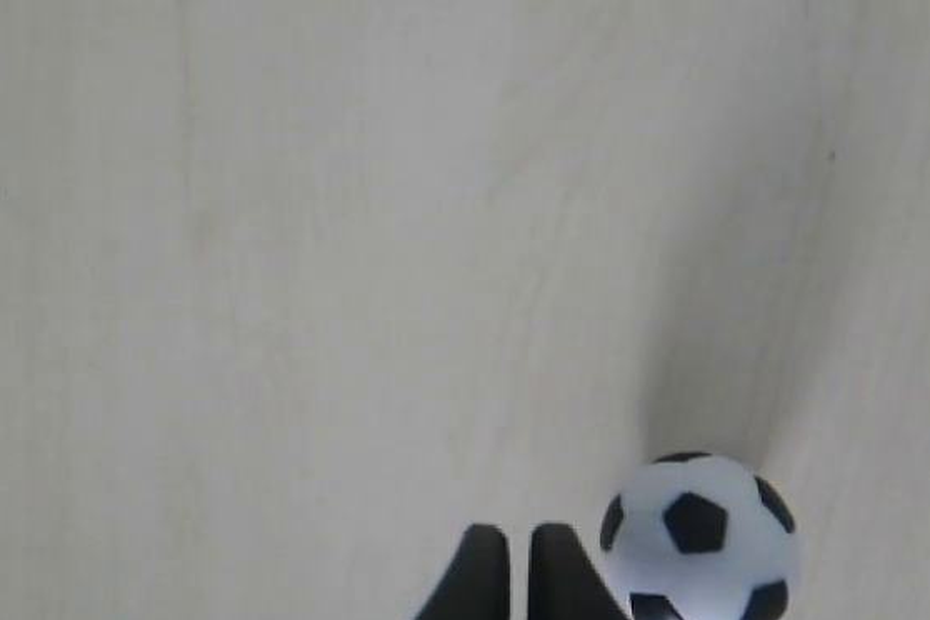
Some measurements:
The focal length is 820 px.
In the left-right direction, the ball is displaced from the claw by 3.0 cm right.
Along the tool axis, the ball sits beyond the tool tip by 1.5 cm.
